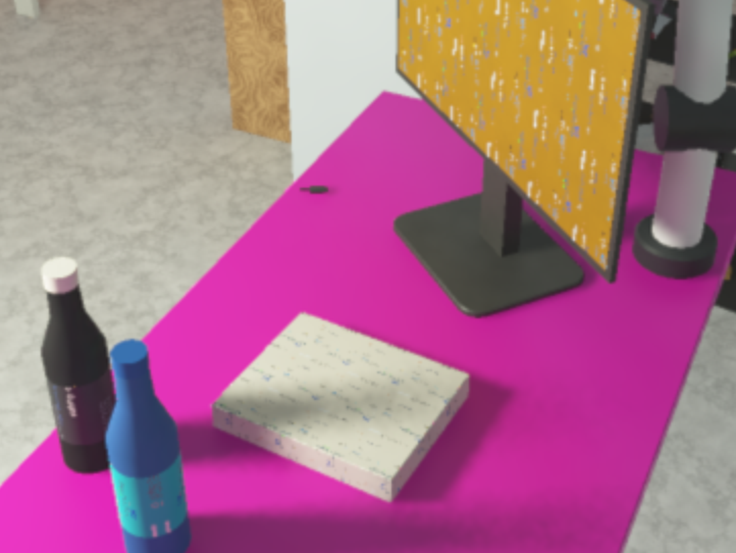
Not the pixel distance, the real one: how far is the box @ (x=343, y=405) from the monitor @ (x=514, y=90)?
0.4 m
The point at (x=337, y=423) and the bottle @ (x=145, y=464): distance?
0.2 m
How far apart are the point at (x=229, y=384) and the point at (x=469, y=107) in real space, point to point?
0.4 m
Compare the monitor @ (x=514, y=90) with the bottle @ (x=145, y=464): which one is closer to the camera?
The bottle
Compute the depth of the point at (x=488, y=264) in camera coordinates.
1.4 m
